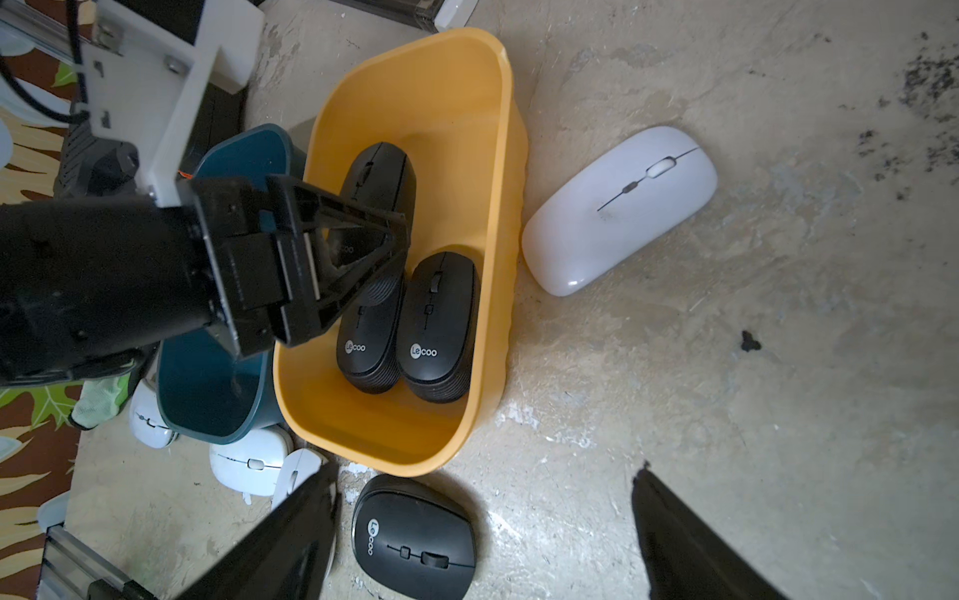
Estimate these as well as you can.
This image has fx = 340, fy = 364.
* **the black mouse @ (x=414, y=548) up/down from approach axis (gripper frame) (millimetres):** 139 down
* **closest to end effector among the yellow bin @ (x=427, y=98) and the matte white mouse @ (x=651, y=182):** matte white mouse
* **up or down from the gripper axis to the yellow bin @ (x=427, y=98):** up
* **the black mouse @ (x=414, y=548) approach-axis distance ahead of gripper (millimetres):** 62
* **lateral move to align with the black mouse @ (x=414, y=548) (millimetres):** 40 to the left
